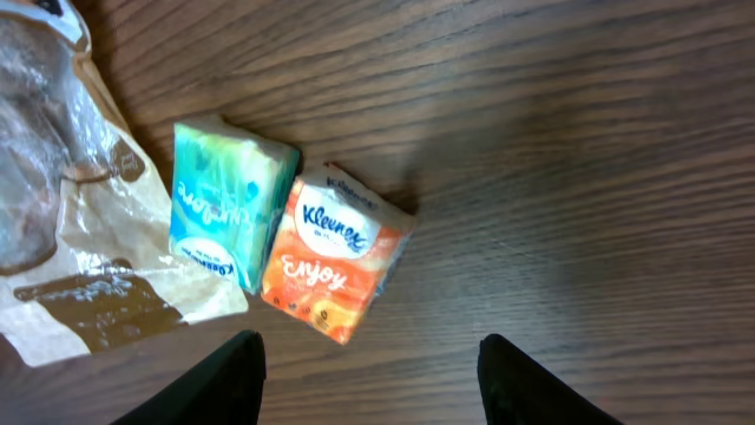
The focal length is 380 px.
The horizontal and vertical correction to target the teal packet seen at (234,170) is 2.4 inches to the left and 0.7 inches up.
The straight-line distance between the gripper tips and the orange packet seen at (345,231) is 2.8 inches.
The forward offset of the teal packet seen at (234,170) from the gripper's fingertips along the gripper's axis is 3.4 inches.
